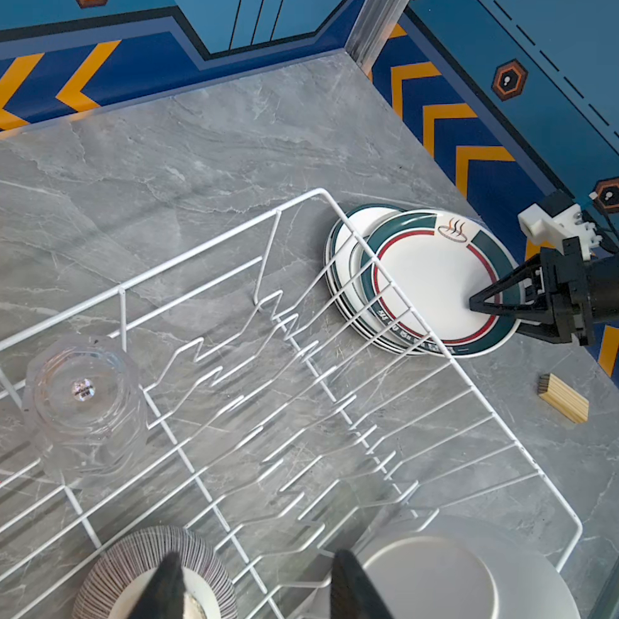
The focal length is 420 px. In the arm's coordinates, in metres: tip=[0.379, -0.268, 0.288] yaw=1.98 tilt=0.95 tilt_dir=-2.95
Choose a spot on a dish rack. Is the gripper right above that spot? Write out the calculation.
Dish rack: at (314, 434)
Spot straight below the gripper: (150, 564)
Offset right in the image ≈ 0.143 m
Offset up in the image ≈ 0.103 m
Image right, in the arm's axes = (cos(yaw), sin(yaw)) = (cos(1.98), sin(1.98)) = (-0.398, 0.917)
Image up, in the arm's axes = (-sin(yaw), cos(yaw)) = (-0.917, -0.398)
Move = offset right × image right + offset up × image up = 0.143 × (-0.398, 0.917) + 0.103 × (-0.917, -0.398) = (-0.151, 0.090) m
New position = tip + move = (0.379, -0.268) + (-0.151, 0.090) = (0.228, -0.178) m
Length of the move = √((-0.151)² + 0.090²) = 0.176 m
Lined up (within 0.02 m)? 0.176 ≥ 0.02, so no
